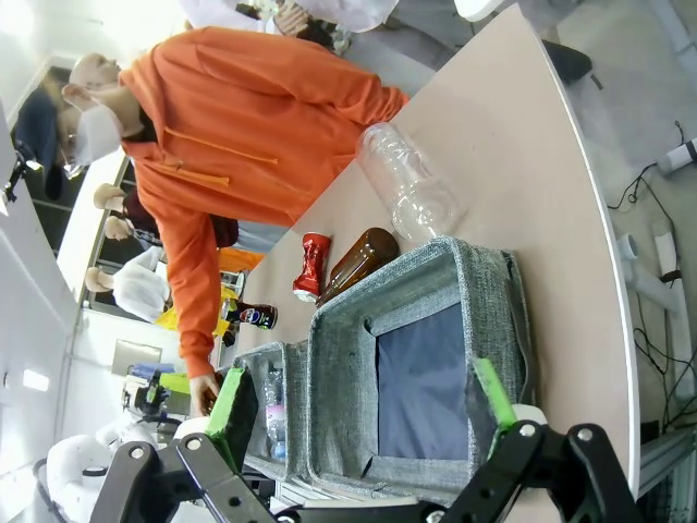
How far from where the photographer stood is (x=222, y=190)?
81.0cm

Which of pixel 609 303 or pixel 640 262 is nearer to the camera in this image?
pixel 609 303

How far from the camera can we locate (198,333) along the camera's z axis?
34.80 inches

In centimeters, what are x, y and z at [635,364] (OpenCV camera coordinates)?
(21.1, 6.9, 23.2)

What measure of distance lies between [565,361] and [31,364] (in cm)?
506.8

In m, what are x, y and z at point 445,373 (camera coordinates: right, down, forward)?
(0.101, 0.108, 0.399)

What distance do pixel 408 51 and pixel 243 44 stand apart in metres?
0.592

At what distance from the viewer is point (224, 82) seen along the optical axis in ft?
2.139

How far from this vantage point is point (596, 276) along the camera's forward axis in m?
0.271

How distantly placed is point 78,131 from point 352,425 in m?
0.695

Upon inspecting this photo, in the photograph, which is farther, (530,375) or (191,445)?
(530,375)

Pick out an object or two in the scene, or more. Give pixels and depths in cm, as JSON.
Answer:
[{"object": "Can basket", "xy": [479, 282], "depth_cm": 29.7}]

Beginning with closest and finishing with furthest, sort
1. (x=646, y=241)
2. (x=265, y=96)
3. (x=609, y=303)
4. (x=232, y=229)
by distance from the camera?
(x=609, y=303) → (x=265, y=96) → (x=646, y=241) → (x=232, y=229)

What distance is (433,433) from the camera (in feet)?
1.286

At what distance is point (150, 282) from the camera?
93.13 inches

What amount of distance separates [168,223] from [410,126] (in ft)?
1.921

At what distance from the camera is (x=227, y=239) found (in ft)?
7.504

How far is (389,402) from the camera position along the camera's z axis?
0.471m
